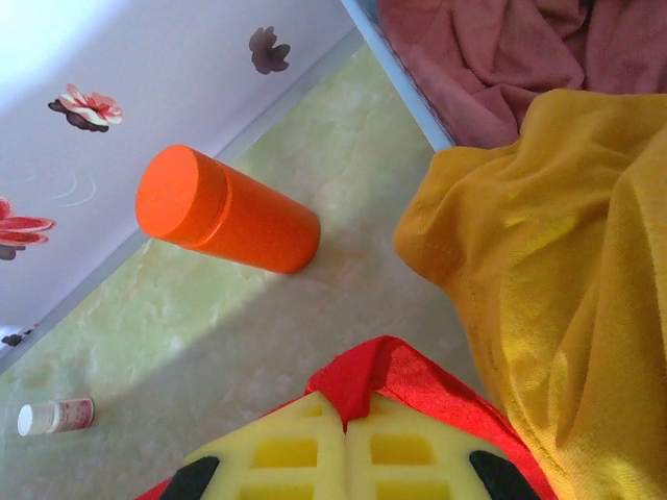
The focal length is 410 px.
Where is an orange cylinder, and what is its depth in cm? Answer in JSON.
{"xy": [200, 205], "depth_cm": 19.9}
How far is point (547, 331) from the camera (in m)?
0.111
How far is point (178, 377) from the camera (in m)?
0.328
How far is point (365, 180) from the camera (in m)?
0.276
